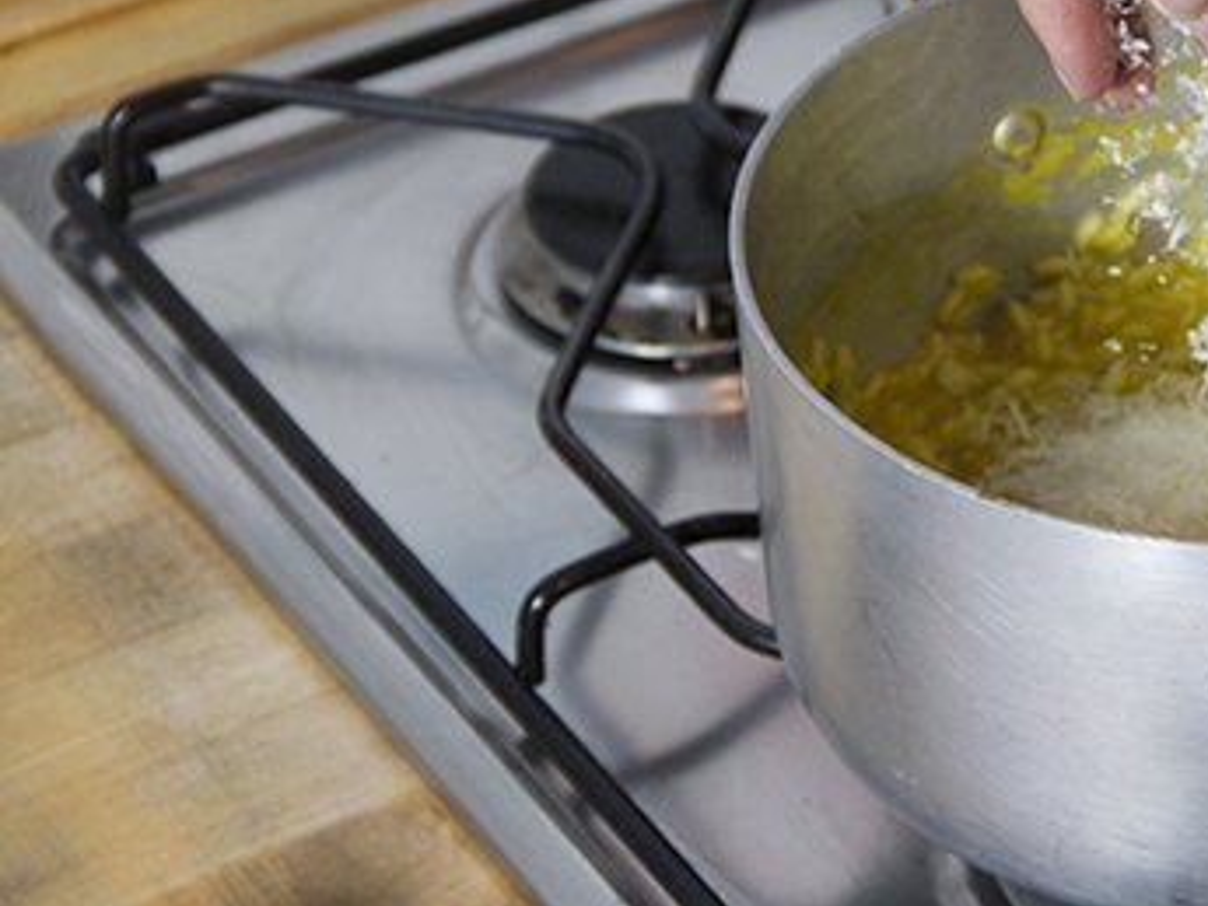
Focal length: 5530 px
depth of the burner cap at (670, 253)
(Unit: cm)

135.5 centimetres

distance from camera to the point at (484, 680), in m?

1.245 metres

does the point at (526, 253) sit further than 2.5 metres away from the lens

No

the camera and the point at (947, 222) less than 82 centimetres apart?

No

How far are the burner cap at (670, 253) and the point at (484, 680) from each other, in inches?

5.9 inches

